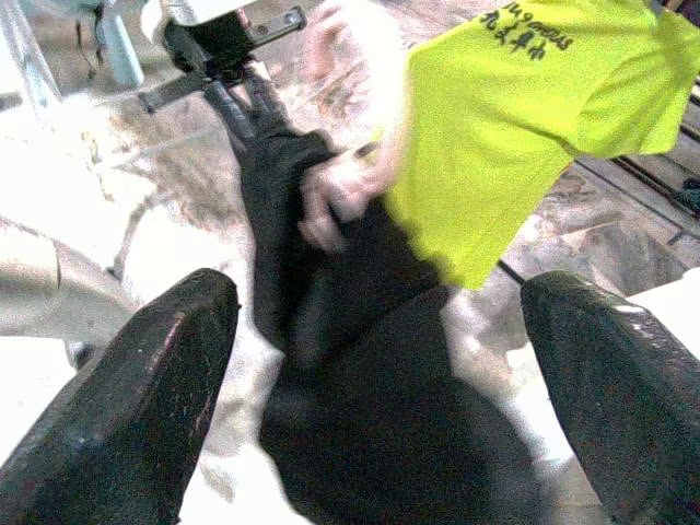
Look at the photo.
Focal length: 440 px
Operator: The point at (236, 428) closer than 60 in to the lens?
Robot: yep
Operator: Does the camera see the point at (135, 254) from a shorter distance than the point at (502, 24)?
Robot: nope
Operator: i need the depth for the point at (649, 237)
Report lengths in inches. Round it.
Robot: 52 in
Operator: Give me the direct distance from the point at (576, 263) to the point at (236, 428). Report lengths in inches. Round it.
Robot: 38 in
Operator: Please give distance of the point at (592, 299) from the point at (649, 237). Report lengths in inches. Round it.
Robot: 59 in
